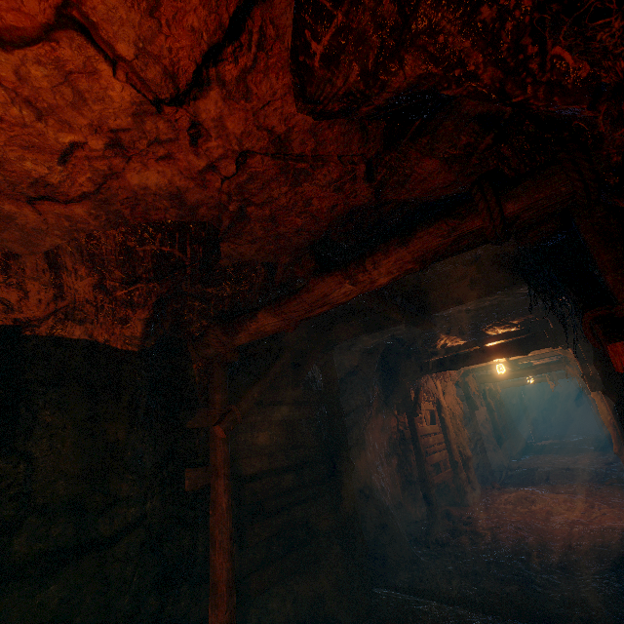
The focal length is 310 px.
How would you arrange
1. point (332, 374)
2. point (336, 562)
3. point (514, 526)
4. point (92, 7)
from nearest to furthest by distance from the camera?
point (92, 7), point (336, 562), point (332, 374), point (514, 526)

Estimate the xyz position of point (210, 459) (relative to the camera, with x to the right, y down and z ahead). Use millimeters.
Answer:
(-1292, 1873, 3957)

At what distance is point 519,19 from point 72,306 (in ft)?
13.5

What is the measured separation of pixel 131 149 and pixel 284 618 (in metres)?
5.91

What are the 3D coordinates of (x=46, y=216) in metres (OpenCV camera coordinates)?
(-2.29, -0.82, 2.69)

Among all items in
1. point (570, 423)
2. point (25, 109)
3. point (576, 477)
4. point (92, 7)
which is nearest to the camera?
point (92, 7)

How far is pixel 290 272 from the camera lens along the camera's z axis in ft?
12.8

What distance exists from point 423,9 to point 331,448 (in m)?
5.81

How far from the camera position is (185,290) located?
385cm

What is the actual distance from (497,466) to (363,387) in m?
11.6

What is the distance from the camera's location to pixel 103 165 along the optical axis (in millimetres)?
2258

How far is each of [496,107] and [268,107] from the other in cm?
143

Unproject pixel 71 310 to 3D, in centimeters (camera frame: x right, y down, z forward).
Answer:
(-256, -2, 332)

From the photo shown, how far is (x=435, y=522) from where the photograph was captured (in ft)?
25.2

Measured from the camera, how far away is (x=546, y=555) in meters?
5.68

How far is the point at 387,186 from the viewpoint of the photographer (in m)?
2.61

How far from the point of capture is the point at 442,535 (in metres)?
7.29

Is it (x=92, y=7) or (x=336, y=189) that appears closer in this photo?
(x=92, y=7)

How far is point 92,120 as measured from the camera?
189 cm

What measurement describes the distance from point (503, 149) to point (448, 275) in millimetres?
2565

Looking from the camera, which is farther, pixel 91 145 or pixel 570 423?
pixel 570 423

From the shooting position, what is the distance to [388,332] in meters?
7.20

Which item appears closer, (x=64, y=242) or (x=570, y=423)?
(x=64, y=242)
